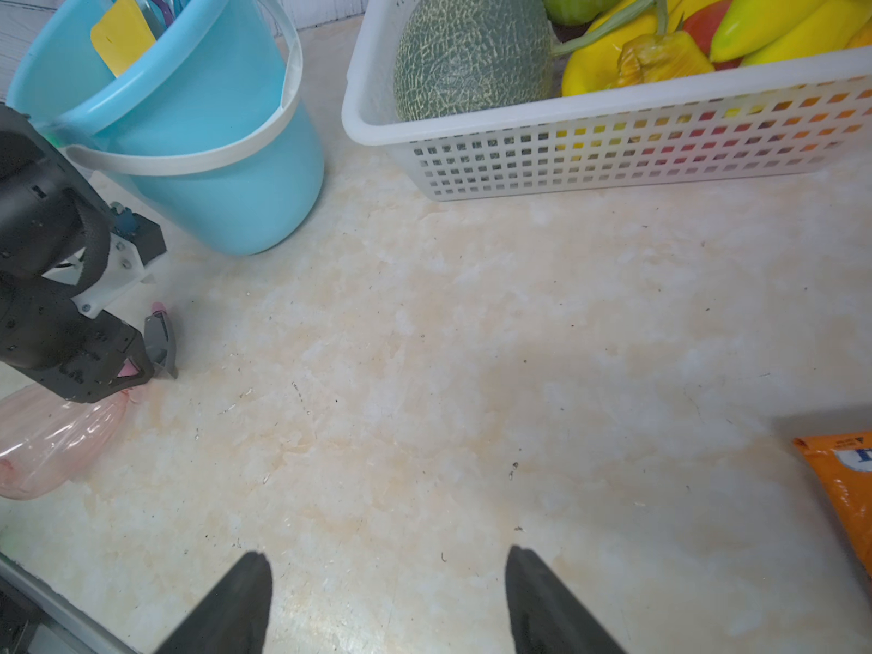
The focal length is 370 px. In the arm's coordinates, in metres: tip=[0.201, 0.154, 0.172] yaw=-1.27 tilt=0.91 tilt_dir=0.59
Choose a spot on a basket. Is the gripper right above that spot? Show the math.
Basket: pixel (772, 119)
Where the gripper would land: (476, 529)
Offset right in the image ≈ 0.182 m
Offset up in the image ≈ 0.195 m
Image right, in the arm's axes = (cos(yaw), sin(yaw)) = (cos(-1.27), sin(-1.27)) = (0.296, -0.955)
Image up, in the arm's axes = (-sin(yaw), cos(yaw)) = (0.955, 0.296)
Move = offset right * image right + offset up * image up = 0.182 * (0.296, -0.955) + 0.195 * (0.955, 0.296) = (0.240, -0.116) m
New position = tip + move = (0.201, 0.154) + (0.240, -0.116) = (0.441, 0.038) m
Length of the move = sqrt(0.240^2 + (-0.116)^2) = 0.267 m
Lined up (within 0.02 m)? 0.267 >= 0.02, so no
